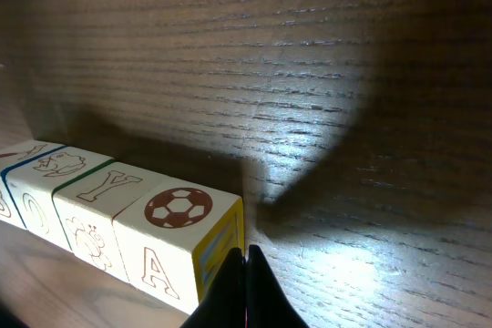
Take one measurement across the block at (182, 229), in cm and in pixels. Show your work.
Actual size ≈ 4.2 cm
Edge pixels: (136, 286), (215, 190)
Apparent size = √((215 − 136)² + (286 − 190)²) = 124 px
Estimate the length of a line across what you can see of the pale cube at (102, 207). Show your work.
Actual size ≈ 3.9 cm
Edge pixels: (82, 259), (121, 163)
Apparent size = √((121 − 82)² + (259 − 163)²) = 104 px
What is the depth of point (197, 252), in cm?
8.1
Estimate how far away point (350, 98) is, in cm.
6.9
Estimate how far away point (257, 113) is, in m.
0.08
